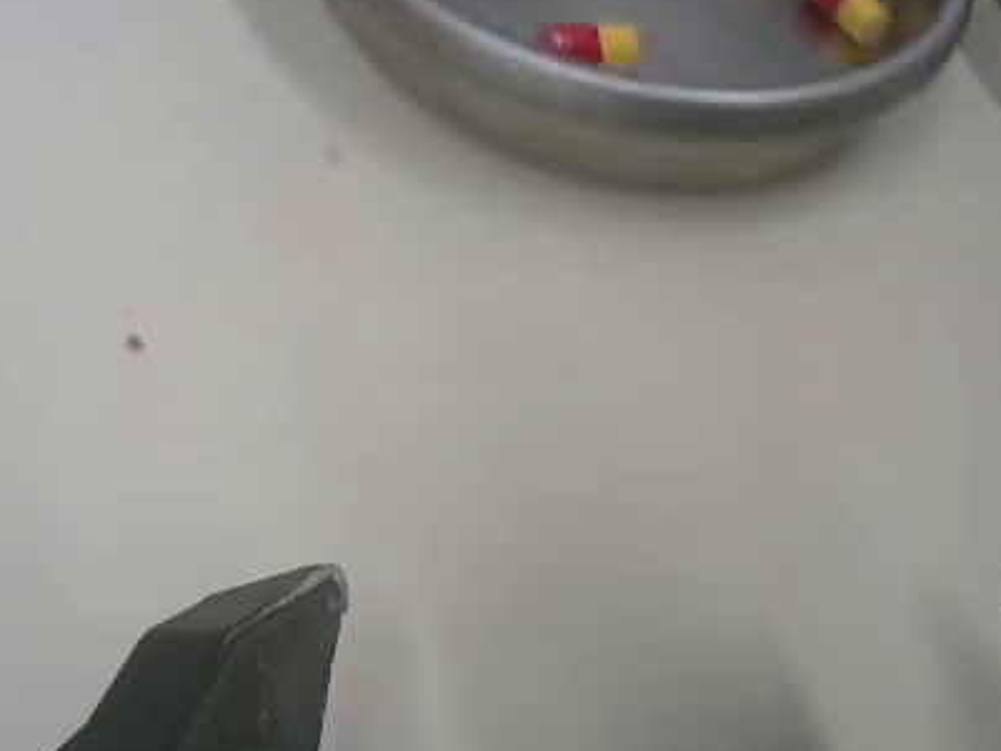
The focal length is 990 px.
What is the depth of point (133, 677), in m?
0.070
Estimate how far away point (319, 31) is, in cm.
15.4
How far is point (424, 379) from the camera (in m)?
0.138
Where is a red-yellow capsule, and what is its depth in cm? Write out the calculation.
Position in the image: (584, 41)
Endpoints: (544, 43), (639, 43)
Span in the image = 639 − 544 = 95 px
Actual span ≈ 1.5 cm
Depth = focal length × actual span / span in the image = 990 × 1.5 / 95 = 15.6 cm
